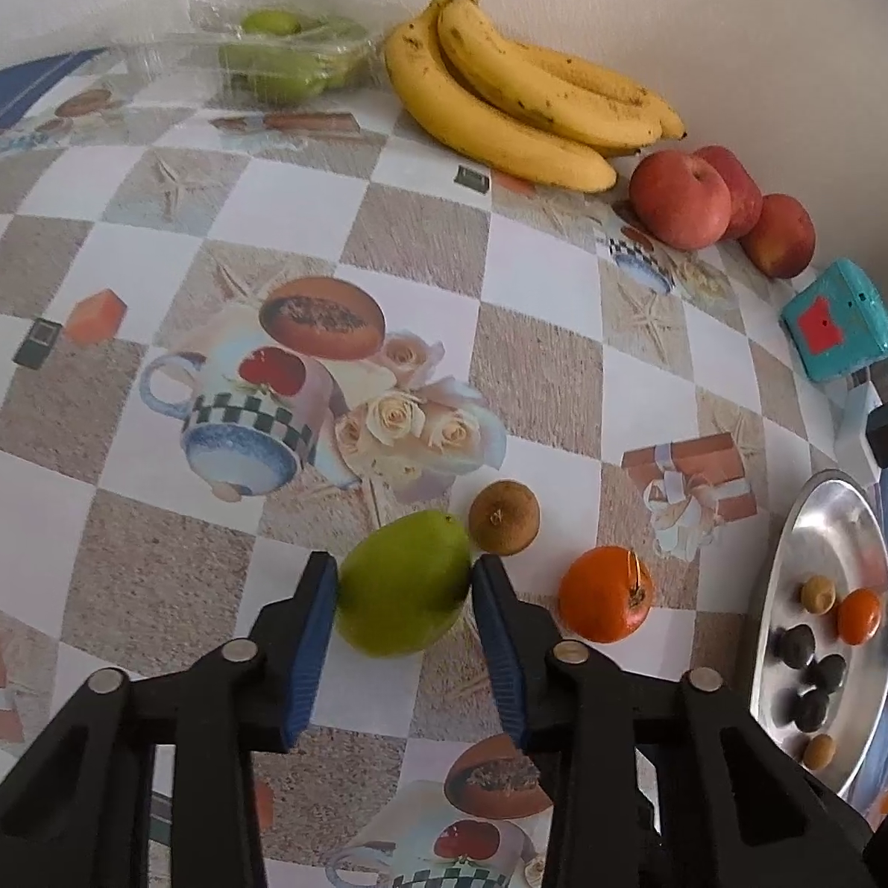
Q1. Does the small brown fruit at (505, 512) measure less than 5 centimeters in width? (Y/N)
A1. Y

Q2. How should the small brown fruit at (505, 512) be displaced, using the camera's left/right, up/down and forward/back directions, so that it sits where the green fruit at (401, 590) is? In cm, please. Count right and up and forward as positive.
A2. -3.5, -1.4, -3.9

